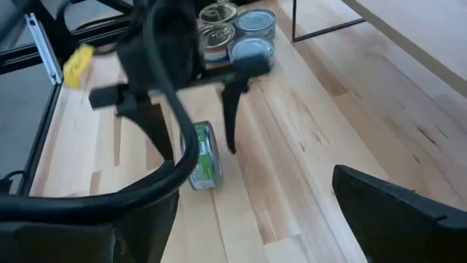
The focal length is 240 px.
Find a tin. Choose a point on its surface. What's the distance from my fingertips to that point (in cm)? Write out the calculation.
Where the fingertips would meet: pixel (259, 174), depth ≈ 10.9 cm
Tin: pixel (255, 23), depth ≈ 49.0 cm
Forward = object depth − fingertip depth = 49.0 − 10.9 = 38.1 cm
Right of the fingertips ≈ 2.9 cm
Down from the fingertips ≈ -24.9 cm
Distance = √(forward² + right² + down²) = √(38.1² + 2.9² + (-24.9)²) = 45.6 cm
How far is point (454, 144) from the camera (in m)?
0.305
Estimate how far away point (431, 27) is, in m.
0.226
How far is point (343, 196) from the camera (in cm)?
9.7
